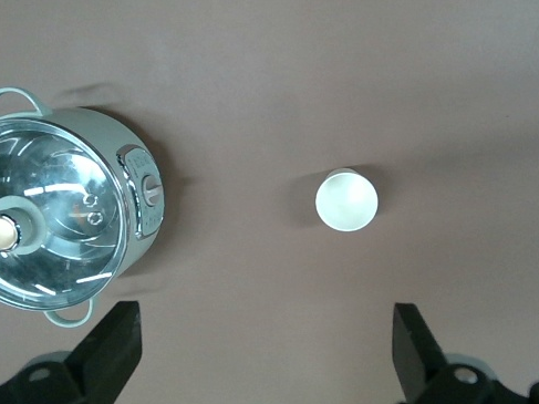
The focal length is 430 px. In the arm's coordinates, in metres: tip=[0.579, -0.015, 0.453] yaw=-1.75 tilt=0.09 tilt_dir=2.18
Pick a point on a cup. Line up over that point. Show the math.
Cup: at (348, 198)
Spot straight below the gripper: (305, 159)
Offset right in the image ≈ 0.056 m
Offset up in the image ≈ -0.039 m
Image right, in the arm's axes = (cos(yaw), sin(yaw)) = (cos(-1.75), sin(-1.75)) = (-0.178, -0.984)
Image up, in the arm's axes = (-sin(yaw), cos(yaw)) = (0.984, -0.178)
Move = offset right × image right + offset up × image up = 0.056 × (-0.178, -0.984) + (-0.039) × (0.984, -0.178) = (-0.048, -0.048) m
New position = tip + move = (0.579, -0.015) + (-0.048, -0.048) = (0.531, -0.063) m
Length of the move = √((-0.048)² + (-0.048)²) = 0.068 m
Already lined up (within 0.02 m)? 0.068 ≥ 0.02, so no
